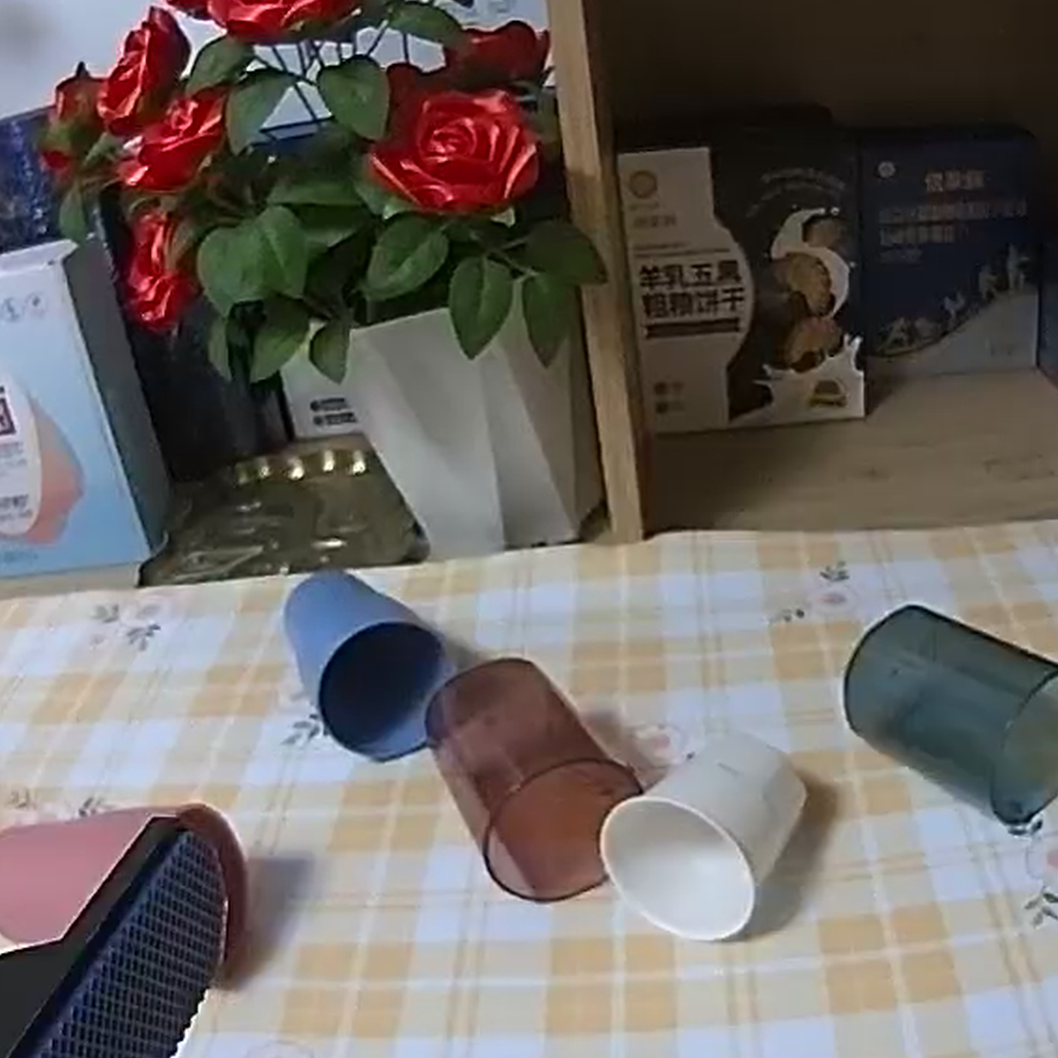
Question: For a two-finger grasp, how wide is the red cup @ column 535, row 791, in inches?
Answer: 2.4 inches

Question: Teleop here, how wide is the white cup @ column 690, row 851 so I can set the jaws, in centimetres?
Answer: 5.7 centimetres

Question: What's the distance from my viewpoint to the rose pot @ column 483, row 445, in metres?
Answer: 0.674 metres

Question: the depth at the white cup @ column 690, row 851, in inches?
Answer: 16.7 inches

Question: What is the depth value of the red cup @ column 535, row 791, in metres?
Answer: 0.424 metres

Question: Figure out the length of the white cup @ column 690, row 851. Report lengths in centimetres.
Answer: 8.1 centimetres

